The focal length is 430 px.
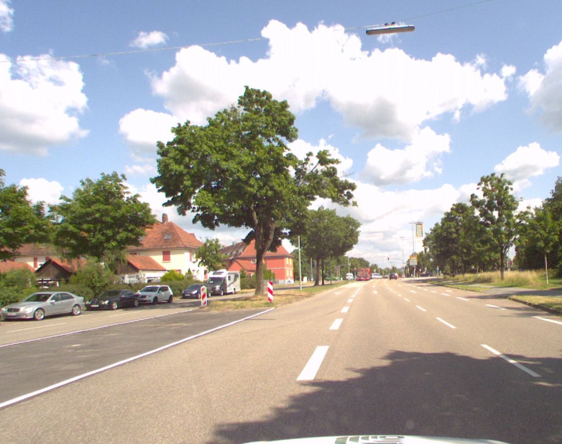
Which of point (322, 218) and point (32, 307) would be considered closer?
point (32, 307)

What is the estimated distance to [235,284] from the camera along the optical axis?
54.3 meters

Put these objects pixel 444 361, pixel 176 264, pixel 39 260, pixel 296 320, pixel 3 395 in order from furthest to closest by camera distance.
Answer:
pixel 39 260, pixel 176 264, pixel 296 320, pixel 444 361, pixel 3 395

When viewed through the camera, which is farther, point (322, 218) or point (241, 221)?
point (322, 218)

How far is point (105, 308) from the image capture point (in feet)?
101

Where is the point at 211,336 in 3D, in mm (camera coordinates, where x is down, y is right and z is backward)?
(2948, -1699, -11337)

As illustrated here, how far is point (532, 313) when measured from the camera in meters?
14.0

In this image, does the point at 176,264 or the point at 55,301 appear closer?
the point at 55,301

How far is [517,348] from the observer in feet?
25.2

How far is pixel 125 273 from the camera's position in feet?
192

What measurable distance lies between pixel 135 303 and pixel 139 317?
14068mm

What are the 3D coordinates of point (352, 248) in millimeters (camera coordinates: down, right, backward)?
(4322, 11853, -68209)

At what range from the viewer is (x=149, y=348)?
998cm

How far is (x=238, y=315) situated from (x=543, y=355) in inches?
501

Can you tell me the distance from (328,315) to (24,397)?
36.5 ft

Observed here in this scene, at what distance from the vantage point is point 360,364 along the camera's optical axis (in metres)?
6.89

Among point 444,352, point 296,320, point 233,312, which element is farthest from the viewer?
point 233,312

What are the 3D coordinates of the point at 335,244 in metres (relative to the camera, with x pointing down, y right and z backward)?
(3.20, 8.06, -59.39)

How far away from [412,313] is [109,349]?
33.7 feet

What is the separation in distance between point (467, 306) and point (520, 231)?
32.7 metres

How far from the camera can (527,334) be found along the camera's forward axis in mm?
9440

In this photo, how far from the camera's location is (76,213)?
114 feet

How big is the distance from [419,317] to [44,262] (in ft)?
221
